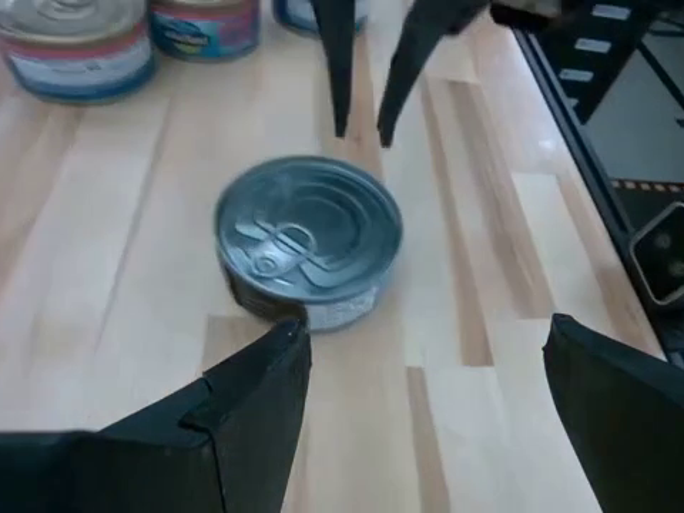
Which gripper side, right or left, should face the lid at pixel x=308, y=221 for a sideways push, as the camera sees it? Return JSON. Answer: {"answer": "left"}
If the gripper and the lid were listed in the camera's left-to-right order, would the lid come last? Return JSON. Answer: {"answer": "no"}
